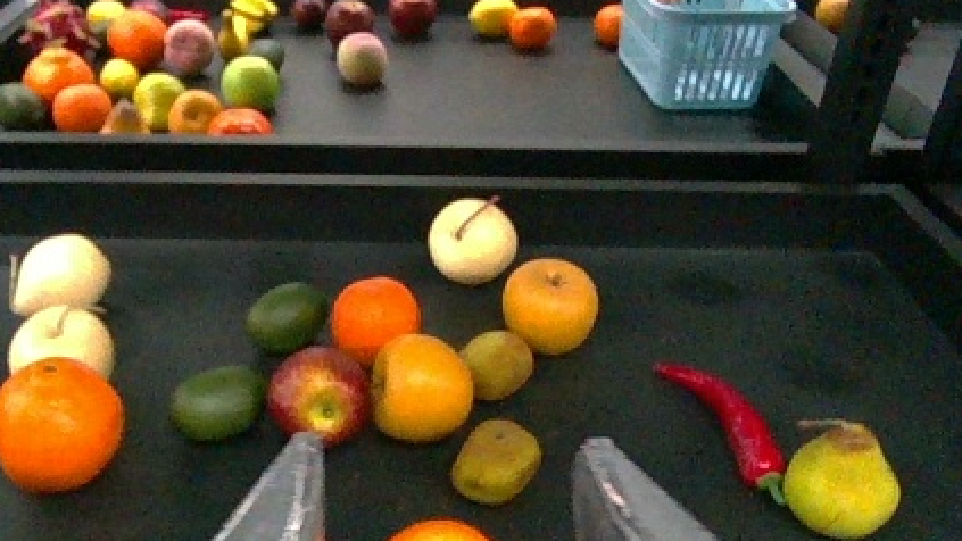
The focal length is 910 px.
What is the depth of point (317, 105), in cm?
136.6
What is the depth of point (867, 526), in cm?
61.7
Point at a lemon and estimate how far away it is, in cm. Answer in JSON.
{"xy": [492, 12], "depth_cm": 162.3}
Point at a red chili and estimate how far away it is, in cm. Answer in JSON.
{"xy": [749, 437], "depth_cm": 69.4}
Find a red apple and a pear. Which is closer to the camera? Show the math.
Red apple: at (319, 383), depth ~ 69.1 cm
Pear: at (840, 485), depth ~ 61.6 cm
Depths: 61.6 < 69.1
Closer to the camera: pear
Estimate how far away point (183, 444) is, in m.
0.72
